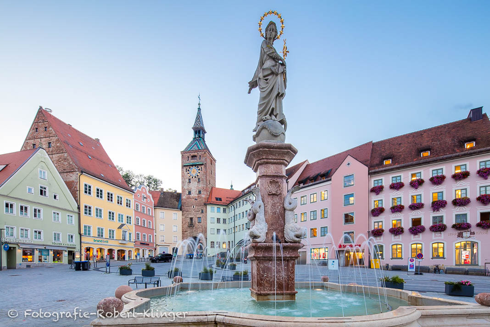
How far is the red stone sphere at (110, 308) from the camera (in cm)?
509.0
